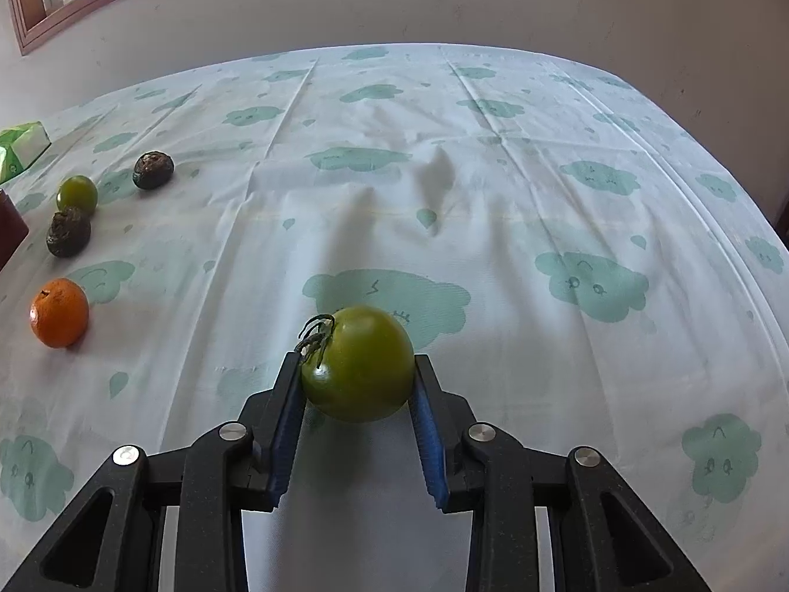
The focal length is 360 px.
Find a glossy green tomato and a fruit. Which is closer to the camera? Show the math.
Glossy green tomato: pixel (78, 191), depth ≈ 21.6 cm
Fruit: pixel (358, 366), depth ≈ 10.1 cm
Depths: 10.1 < 21.6
Answer: fruit
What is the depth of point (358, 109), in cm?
30.9
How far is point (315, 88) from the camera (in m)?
0.361
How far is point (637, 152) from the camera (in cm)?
24.9
